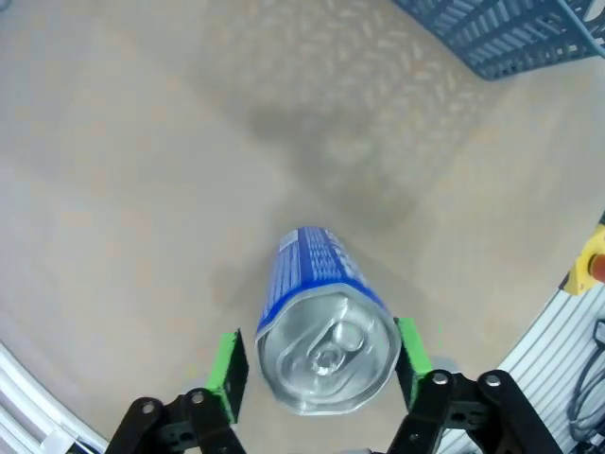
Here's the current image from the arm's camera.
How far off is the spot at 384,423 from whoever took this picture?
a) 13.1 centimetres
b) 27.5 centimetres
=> b) 27.5 centimetres
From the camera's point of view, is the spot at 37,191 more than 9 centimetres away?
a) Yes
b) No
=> a) Yes
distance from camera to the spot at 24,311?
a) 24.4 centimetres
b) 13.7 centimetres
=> a) 24.4 centimetres
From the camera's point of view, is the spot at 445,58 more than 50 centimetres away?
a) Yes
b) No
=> b) No
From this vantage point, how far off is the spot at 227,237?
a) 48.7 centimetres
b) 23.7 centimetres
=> b) 23.7 centimetres
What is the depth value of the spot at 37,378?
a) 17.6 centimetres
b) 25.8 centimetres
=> b) 25.8 centimetres
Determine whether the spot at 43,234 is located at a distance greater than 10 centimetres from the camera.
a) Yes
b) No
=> a) Yes
